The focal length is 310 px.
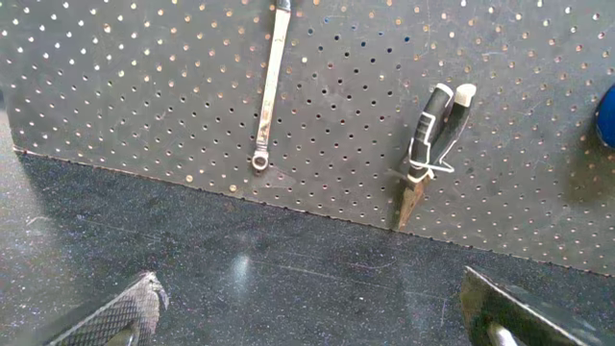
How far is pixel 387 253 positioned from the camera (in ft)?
1.126

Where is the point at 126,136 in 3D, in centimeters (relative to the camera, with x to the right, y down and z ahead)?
(-19.7, -4.2, 35.0)

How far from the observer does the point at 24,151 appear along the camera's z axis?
367 millimetres

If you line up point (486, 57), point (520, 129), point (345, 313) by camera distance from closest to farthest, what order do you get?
point (345, 313) → point (486, 57) → point (520, 129)

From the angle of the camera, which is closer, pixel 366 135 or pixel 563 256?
pixel 366 135

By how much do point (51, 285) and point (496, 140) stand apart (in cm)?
42.4

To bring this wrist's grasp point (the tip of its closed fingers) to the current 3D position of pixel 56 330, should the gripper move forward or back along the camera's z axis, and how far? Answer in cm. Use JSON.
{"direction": "back", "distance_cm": 3.3}

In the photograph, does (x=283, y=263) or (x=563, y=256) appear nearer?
(x=283, y=263)

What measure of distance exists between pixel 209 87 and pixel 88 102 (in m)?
0.138

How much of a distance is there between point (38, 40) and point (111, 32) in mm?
80

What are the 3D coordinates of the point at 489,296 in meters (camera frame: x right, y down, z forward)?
(0.051, 0.033, 0.083)

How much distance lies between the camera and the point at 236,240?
0.314m

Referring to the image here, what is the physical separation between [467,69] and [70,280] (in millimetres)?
393

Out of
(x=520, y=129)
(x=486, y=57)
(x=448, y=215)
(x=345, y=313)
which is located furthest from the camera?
(x=448, y=215)

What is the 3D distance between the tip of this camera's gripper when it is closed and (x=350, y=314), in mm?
196

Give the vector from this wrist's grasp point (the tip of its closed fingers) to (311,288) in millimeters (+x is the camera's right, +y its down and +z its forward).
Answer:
(10, 69, 187)

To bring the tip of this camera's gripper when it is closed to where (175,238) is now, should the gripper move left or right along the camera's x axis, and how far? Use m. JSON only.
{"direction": "left", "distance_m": 0.122}

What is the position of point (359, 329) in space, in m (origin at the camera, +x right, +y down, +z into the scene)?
(0.049, 0.129, 0.258)

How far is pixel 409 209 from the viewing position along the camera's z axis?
36.3cm

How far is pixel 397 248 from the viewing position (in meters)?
0.353

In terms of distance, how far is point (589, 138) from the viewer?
12.49 inches

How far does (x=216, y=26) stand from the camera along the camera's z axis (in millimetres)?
295

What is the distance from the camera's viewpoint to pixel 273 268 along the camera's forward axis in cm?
29.4

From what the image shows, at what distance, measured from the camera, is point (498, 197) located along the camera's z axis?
35.2cm

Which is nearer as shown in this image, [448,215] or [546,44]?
[546,44]

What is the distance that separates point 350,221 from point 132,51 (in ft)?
0.982

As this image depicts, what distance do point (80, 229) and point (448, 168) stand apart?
371mm
